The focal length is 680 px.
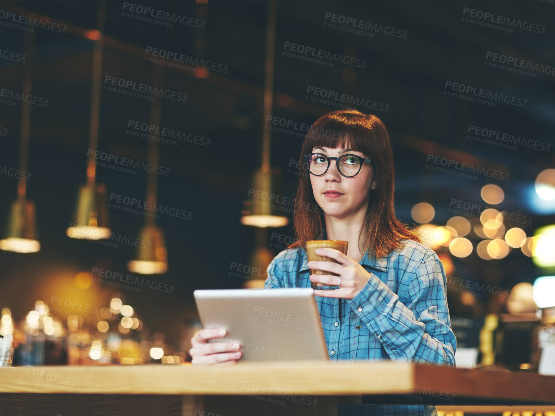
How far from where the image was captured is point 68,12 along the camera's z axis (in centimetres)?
562

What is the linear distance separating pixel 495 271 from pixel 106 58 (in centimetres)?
961

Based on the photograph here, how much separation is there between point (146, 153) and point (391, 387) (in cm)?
790

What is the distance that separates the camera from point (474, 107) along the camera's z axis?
7908 millimetres

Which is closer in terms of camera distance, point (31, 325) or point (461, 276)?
point (31, 325)

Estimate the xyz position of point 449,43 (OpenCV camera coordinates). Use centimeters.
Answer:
(160, -153, 627)

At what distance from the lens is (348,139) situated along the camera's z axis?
2.10 metres

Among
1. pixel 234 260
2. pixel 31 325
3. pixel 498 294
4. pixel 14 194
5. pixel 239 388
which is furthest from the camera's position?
pixel 498 294

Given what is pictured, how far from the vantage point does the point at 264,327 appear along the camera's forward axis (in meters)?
1.62

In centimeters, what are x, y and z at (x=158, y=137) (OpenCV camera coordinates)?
(-144, -86, 821)

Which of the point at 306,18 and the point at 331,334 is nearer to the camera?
the point at 331,334

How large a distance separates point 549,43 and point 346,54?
1890mm

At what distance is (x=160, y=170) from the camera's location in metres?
9.18

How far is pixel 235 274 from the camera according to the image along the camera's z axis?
10.0m

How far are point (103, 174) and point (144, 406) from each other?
288 inches

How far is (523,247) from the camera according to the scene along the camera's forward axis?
1205 cm

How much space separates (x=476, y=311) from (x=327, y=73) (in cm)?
330

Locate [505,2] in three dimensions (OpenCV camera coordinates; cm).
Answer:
(188, -170, 557)

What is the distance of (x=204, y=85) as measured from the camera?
7.55 meters

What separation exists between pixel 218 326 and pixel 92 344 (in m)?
3.93

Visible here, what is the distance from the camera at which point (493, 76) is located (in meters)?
6.91

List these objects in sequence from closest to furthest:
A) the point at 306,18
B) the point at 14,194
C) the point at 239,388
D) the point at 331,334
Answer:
1. the point at 239,388
2. the point at 331,334
3. the point at 306,18
4. the point at 14,194

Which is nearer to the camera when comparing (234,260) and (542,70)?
(542,70)
